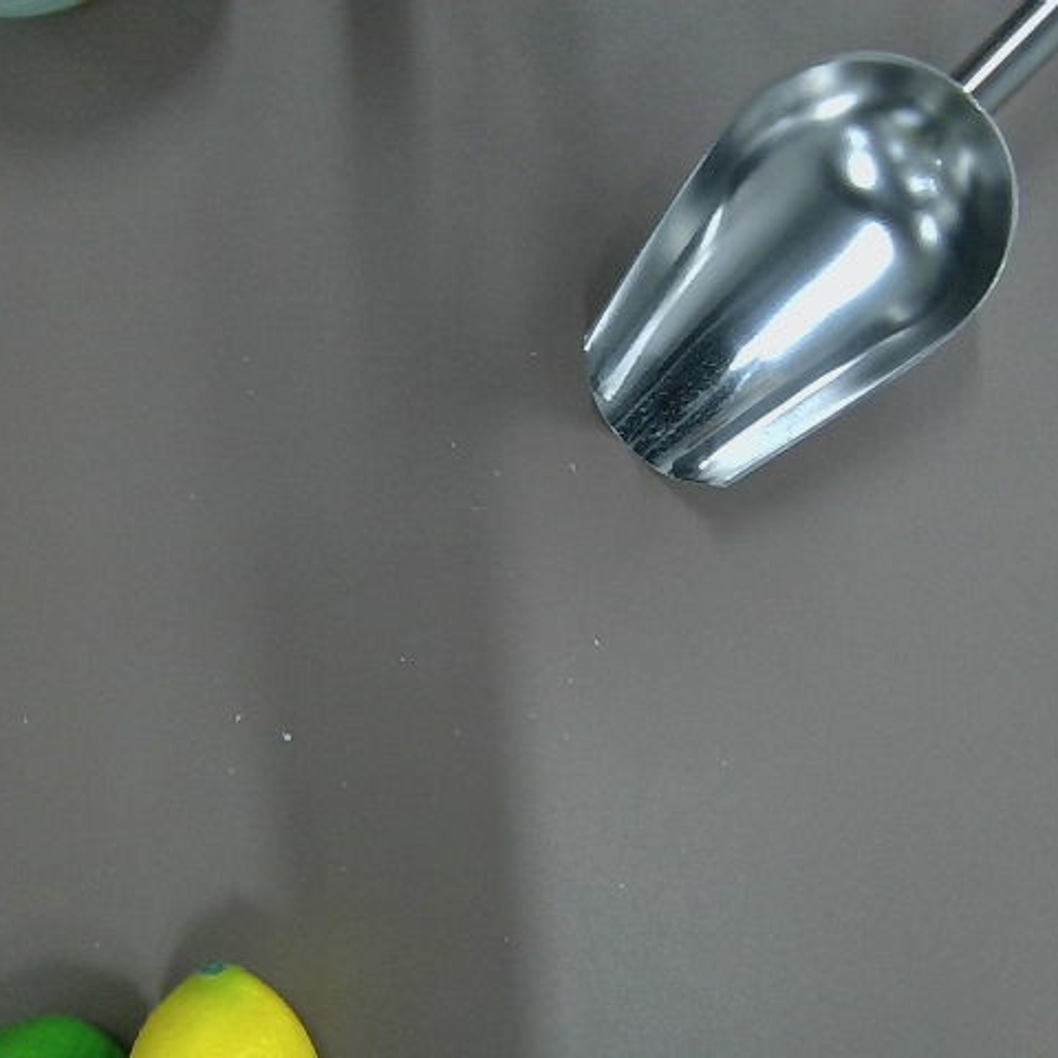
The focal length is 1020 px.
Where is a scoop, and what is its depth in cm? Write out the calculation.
Position in the image: (805, 265)
Edge pixels: (734, 118), (973, 309)
Size in the image = sqrt((973 - 734)^2 + (309 - 118)^2) = 306 px
Physical size: about 9.7 cm
Depth = focal length * physical size / size in the image = 1020 * 9.7 / 306 = 32.3 cm
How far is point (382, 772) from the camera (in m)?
0.368
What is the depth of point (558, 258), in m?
0.362
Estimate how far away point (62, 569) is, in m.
0.378
